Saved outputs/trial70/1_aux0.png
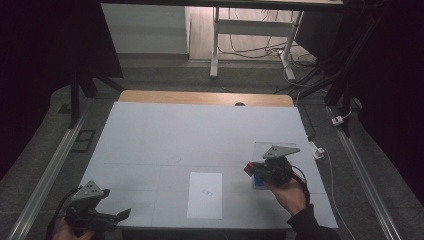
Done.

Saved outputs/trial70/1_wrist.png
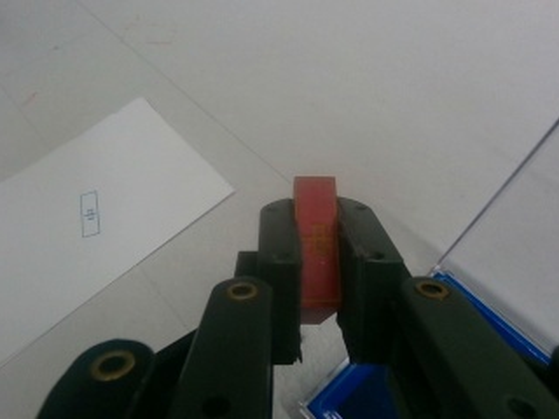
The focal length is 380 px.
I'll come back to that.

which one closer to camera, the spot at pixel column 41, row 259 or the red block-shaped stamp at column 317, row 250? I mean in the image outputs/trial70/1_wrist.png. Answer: the red block-shaped stamp at column 317, row 250
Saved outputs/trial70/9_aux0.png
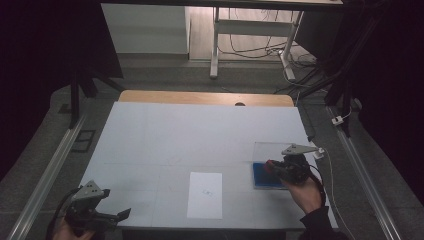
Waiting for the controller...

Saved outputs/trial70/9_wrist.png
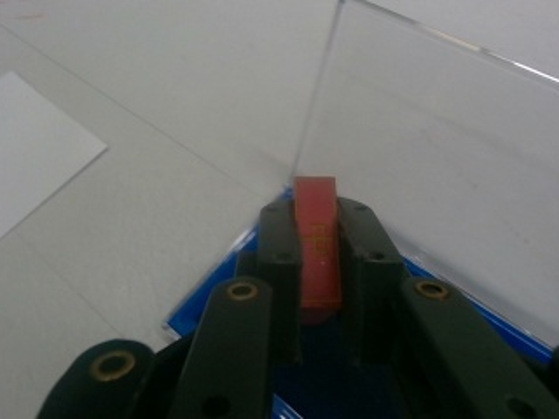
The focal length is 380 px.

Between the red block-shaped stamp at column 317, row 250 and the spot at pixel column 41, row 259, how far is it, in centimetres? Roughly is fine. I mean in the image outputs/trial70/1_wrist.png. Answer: 18 cm
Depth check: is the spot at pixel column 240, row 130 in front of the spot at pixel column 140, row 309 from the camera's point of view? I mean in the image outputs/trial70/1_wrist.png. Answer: nope
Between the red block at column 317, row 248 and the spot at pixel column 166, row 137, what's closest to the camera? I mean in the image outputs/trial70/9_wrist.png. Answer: the red block at column 317, row 248
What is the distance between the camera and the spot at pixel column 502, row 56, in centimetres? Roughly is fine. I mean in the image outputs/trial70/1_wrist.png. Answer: 26 cm
